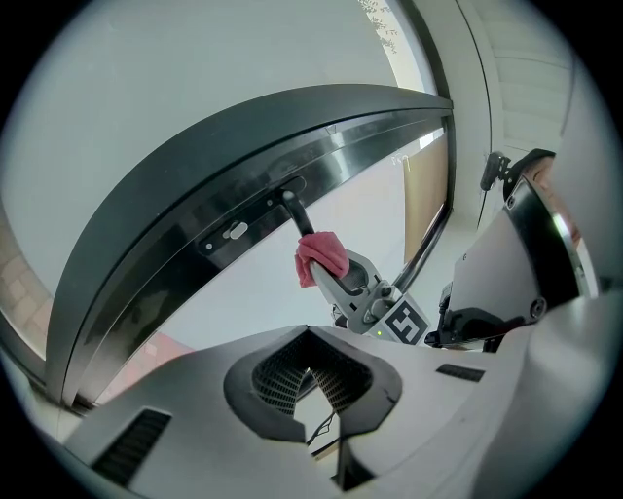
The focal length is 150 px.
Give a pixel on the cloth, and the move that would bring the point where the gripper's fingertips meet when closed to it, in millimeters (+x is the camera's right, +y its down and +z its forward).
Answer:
(321,258), offset (6, -35, 99)

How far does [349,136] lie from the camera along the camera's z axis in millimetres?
231

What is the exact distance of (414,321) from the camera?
0.159 metres

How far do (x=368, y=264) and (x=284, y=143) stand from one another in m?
0.221

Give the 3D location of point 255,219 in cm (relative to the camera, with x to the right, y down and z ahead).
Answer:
(-8.4, -3.9, 21.0)

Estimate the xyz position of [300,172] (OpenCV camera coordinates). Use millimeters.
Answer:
(-18, -114, 218)

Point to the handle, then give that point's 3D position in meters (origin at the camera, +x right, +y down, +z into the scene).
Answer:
(295, 214), at (-0.024, -0.044, 0.208)

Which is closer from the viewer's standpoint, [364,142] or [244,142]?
[244,142]

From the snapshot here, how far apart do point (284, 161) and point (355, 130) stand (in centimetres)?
16.5

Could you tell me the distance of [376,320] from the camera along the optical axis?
0.601ft

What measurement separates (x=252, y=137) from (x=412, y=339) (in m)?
0.313

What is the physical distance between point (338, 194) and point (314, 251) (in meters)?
0.175

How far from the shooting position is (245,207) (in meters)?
0.191

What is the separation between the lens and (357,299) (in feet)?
0.660

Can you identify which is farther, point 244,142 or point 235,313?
point 235,313

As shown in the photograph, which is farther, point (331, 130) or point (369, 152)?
point (369, 152)

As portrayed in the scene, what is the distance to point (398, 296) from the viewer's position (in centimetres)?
18.5

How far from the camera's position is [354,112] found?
0.214 meters

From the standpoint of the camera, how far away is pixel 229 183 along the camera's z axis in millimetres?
156
